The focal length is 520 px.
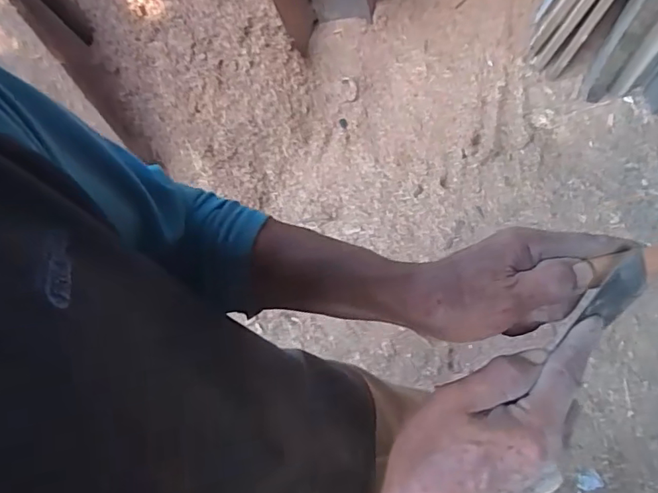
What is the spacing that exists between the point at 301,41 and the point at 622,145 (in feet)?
3.557

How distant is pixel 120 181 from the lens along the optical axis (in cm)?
34.0

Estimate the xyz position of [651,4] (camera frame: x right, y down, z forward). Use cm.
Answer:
(80.3, -60.3, 119.0)

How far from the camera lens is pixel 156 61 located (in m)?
1.562

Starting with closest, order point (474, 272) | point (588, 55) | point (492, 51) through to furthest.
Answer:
point (474, 272) < point (588, 55) < point (492, 51)

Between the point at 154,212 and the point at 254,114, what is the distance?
4.359 ft

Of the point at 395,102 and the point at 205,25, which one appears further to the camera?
the point at 395,102

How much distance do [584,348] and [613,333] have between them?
1160 millimetres

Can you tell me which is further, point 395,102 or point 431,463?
point 395,102

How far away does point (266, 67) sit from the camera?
159.6cm

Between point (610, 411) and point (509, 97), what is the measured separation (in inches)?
38.85

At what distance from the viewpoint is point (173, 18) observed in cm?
153.6

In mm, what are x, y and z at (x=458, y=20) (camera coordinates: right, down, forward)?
(454, -779, 1751)

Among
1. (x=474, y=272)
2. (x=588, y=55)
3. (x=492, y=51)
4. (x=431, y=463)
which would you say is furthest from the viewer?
(x=492, y=51)

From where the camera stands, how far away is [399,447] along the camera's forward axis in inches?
10.85

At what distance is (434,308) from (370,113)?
4.760ft

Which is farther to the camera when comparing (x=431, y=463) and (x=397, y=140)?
(x=397, y=140)

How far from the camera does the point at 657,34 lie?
4.185 feet

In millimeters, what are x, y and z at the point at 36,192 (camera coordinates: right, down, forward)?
(-120, -23, 241)

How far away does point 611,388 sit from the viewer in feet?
3.995

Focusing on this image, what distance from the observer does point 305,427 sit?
1.531ft

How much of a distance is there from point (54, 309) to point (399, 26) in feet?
5.537

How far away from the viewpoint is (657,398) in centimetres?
119.4
